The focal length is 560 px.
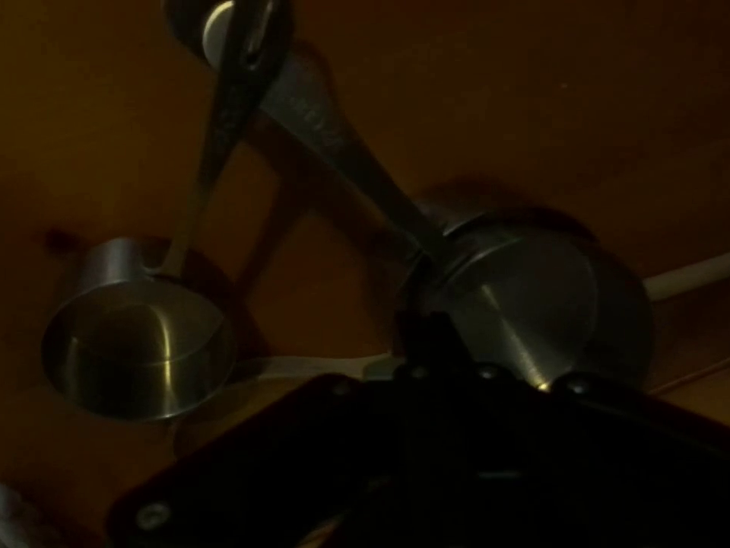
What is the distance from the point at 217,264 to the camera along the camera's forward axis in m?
0.204

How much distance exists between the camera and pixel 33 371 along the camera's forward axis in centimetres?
19.9

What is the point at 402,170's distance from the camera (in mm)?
212

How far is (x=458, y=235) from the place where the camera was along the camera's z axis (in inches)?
7.16

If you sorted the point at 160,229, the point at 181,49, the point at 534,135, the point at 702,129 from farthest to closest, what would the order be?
the point at 702,129 > the point at 534,135 > the point at 160,229 > the point at 181,49

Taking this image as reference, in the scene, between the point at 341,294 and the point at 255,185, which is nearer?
the point at 255,185

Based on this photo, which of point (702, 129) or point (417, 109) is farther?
point (702, 129)

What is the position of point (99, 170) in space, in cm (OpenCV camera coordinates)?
(-8.5, -3.3, 17.4)

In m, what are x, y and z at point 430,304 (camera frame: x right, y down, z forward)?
(0.021, 0.010, 0.183)

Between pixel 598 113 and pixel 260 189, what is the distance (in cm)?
13.8

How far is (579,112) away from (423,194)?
0.227 ft

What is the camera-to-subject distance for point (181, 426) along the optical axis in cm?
22.4

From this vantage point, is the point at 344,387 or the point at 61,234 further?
the point at 61,234

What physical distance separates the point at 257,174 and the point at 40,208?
0.071 m

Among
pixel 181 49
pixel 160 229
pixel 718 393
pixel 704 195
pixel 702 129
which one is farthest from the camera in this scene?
pixel 718 393

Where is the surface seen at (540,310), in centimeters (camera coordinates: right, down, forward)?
(5.6, 1.2, 18.6)

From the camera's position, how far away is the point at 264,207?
200 millimetres

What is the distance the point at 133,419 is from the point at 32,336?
4.7 cm

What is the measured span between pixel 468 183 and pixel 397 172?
0.031m

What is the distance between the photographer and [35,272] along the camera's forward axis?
182 millimetres

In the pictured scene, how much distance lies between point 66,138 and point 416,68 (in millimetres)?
117

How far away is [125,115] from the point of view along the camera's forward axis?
0.553 ft

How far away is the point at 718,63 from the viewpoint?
0.780 feet
